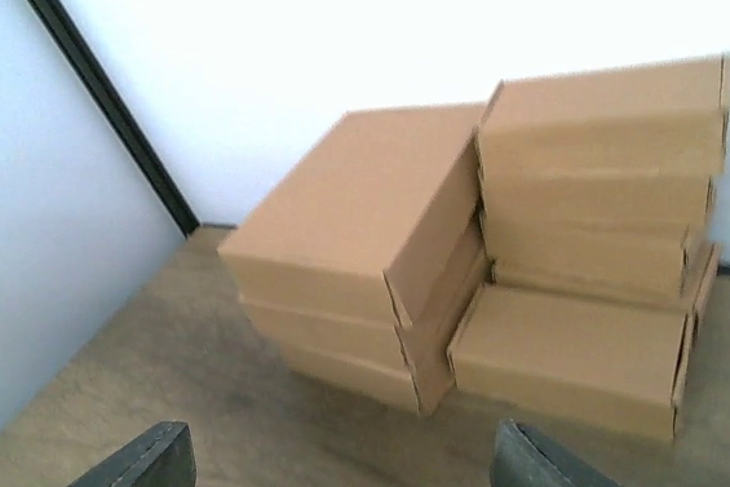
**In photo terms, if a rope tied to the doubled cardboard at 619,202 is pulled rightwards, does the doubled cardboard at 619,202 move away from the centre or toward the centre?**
away from the centre

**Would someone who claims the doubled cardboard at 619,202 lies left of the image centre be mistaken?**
yes

